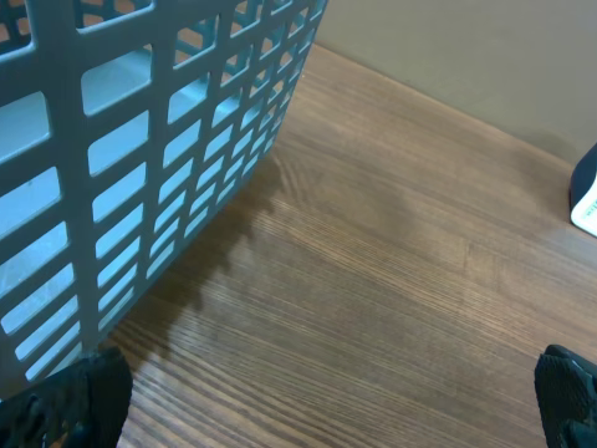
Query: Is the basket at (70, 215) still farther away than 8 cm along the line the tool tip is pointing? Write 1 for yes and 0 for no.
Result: 0
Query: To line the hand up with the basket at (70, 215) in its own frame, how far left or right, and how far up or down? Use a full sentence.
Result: To center the basket at (70, 215) on the tool axis, the gripper moves 8.0 cm left and 2.1 cm up.
